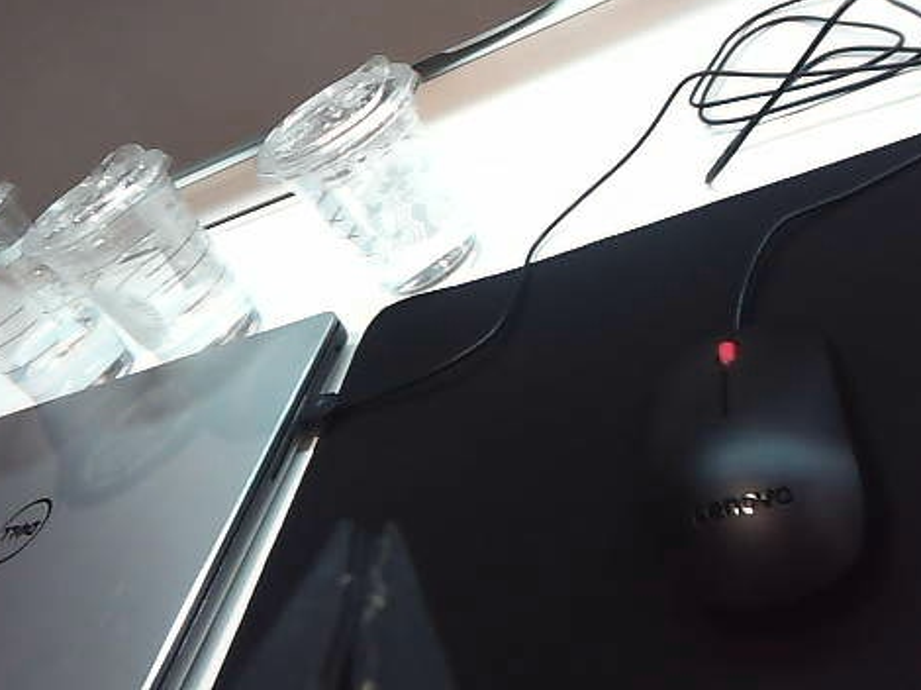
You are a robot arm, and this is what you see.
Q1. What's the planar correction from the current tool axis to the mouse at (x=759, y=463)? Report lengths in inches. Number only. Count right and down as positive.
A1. +3.5, +4.0

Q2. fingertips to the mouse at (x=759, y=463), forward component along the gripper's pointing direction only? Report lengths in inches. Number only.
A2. 4.4

